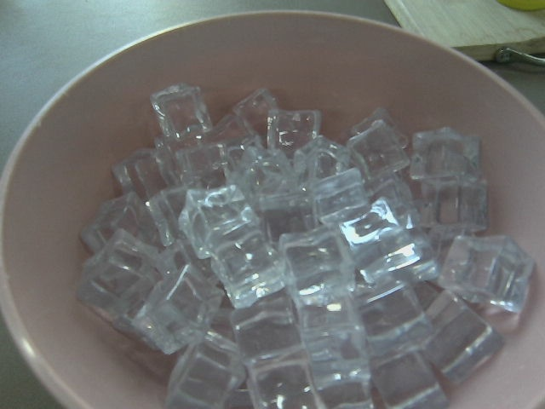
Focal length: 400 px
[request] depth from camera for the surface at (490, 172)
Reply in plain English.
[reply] Maybe 19.6 cm.
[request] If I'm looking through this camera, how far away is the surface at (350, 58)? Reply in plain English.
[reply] Roughly 21.4 cm from the viewpoint.
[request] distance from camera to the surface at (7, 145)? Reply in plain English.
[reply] It's 27.7 cm away.
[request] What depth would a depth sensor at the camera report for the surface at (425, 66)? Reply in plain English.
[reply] 20.0 cm from the camera.
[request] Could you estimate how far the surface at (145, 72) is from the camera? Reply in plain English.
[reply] The depth is 20.3 cm.
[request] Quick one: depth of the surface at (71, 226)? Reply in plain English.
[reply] It's about 18.5 cm away.
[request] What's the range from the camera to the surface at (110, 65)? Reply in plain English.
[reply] 19.1 cm or so.
